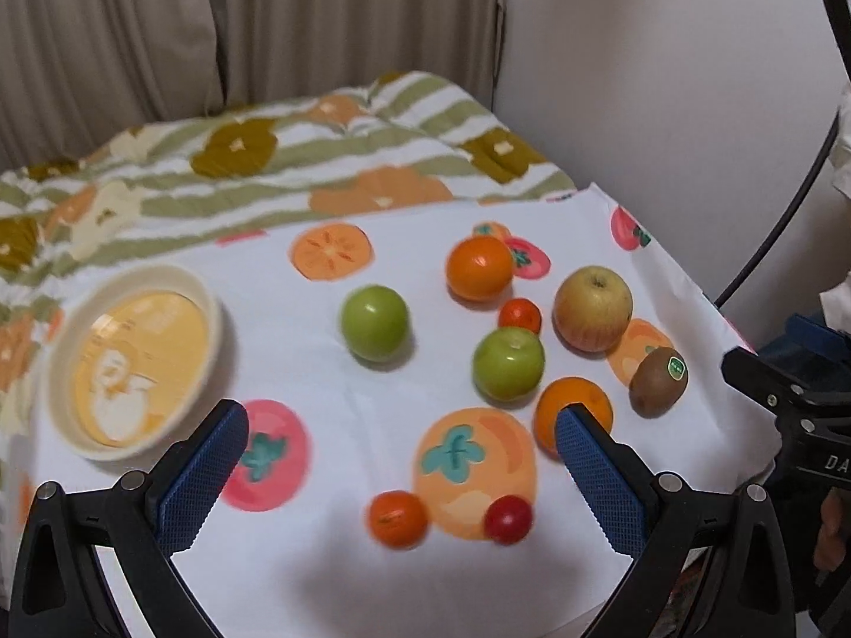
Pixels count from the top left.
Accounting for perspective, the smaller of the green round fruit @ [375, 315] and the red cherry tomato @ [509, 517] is the red cherry tomato.
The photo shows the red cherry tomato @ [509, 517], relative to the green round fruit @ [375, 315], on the right.
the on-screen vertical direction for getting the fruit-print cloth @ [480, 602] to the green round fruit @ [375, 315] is up
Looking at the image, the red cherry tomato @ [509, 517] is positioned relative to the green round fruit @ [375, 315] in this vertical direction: down.
